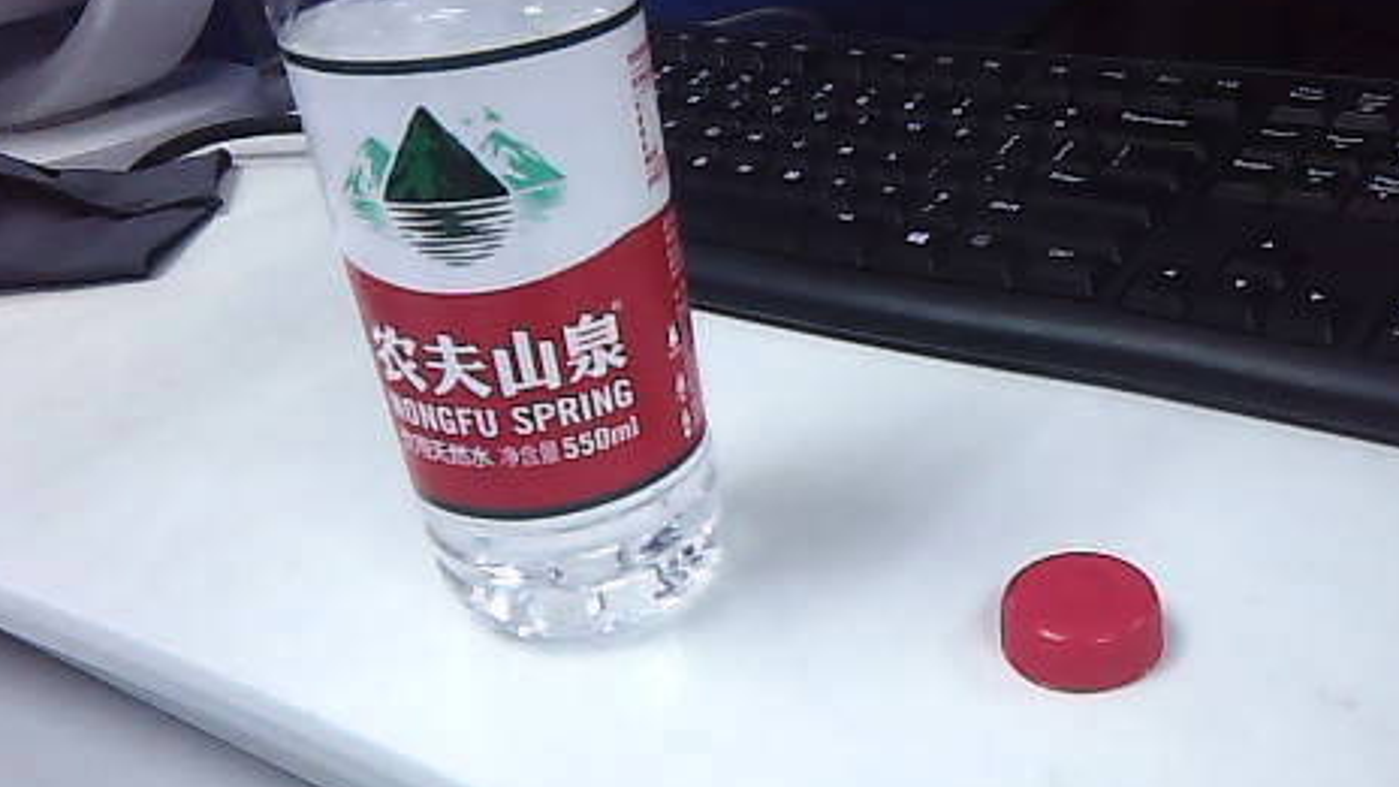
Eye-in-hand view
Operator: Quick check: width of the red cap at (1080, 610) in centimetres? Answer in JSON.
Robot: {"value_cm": 3.0}
